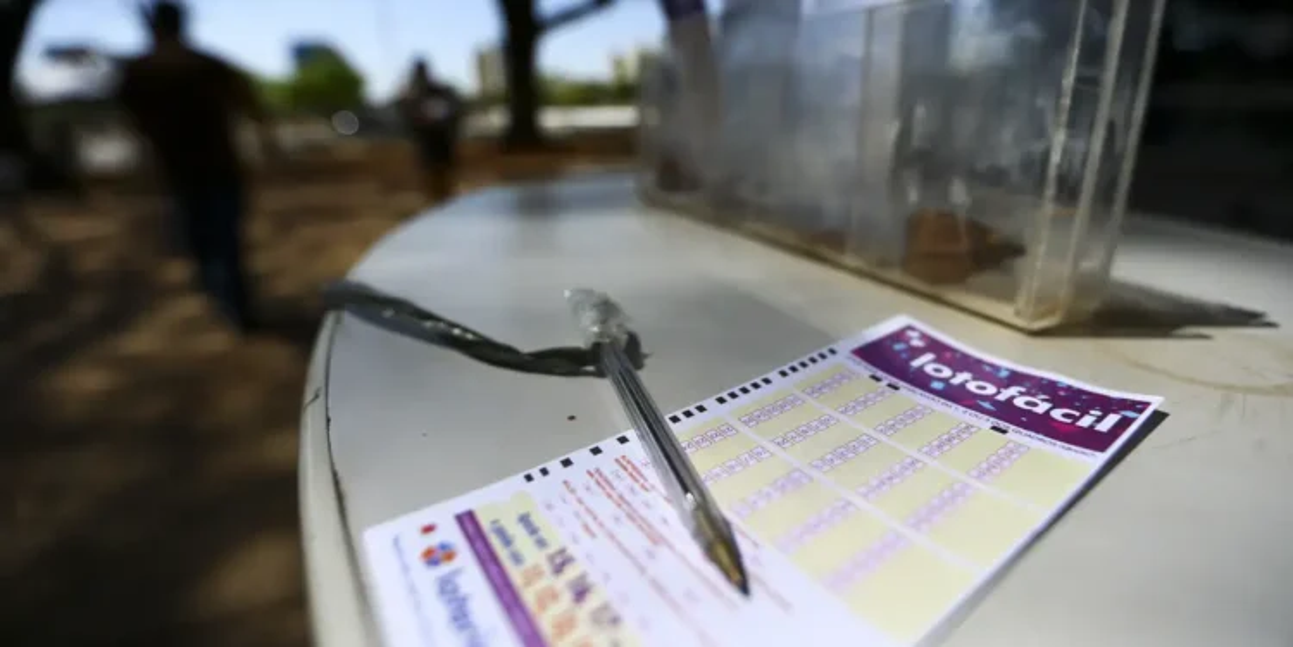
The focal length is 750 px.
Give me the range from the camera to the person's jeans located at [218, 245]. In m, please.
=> 4.232
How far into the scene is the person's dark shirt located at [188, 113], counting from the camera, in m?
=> 3.820
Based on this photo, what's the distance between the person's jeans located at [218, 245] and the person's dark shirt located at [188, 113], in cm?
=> 76.3
